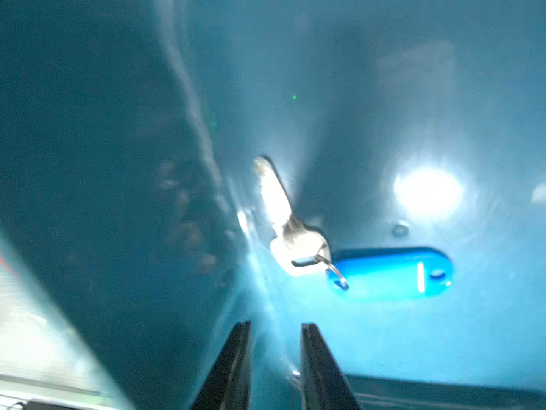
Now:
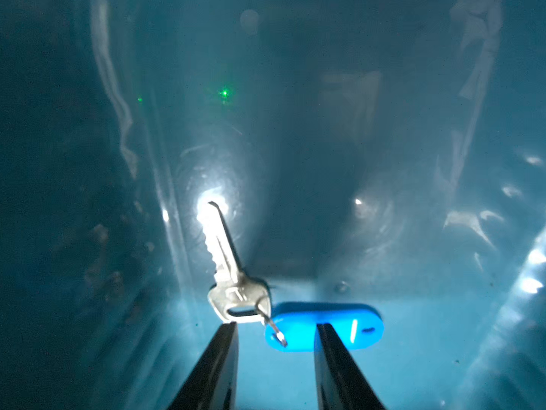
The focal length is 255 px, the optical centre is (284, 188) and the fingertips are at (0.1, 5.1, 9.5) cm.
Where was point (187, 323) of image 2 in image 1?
[258, 277]
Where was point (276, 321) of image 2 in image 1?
[337, 267]
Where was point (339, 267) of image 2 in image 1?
[397, 210]
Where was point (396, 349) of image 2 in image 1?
[477, 299]
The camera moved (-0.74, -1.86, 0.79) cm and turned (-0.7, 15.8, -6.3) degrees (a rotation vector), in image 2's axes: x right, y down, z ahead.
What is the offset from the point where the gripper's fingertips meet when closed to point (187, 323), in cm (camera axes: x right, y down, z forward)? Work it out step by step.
Same point in image 1: (258, 277)
Lens distortion: small
With the camera's turn undone = (258, 277) rotated by (0.7, -15.8, 6.3) degrees = (173, 272)
Disparity in y = 272 − 323 = -51 px
Pixels from centre = 272 − 188 = 84 px
Depth = (focal length × move down − pixels from centre × move ahead) / disparity = (255 × (-1.86) − 84 × 0.79) / (-51) = (-474.3 − 66.36) / (-51) = -540.66 / (-51) = 10.6 cm
Right of the camera ≈ -4.0 cm
Down from the camera ≈ 5.2 cm
From the fingertips = (right, down, depth) − fingertips = (-4.0, 5.2, 10.6) − (0.1, 5.1, 9.5) = (-4.1, 0.1, 1.1) cm
Between the fingers? maybe
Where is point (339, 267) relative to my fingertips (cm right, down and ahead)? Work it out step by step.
Same point in image 1: (397, 210)
Lens distortion: small, but non-square pixels can throw off triangulation
Depth by eye ≈ 9.4 cm
Right of the camera ≈ 2.1 cm
Down from the camera ≈ 2.7 cm
From the fingertips = (right, down, depth) − fingertips = (2.1, 2.7, 9.4) − (0.1, 5.1, 9.5) = (2.0, -2.4, -0.1) cm
Between the fingers? no
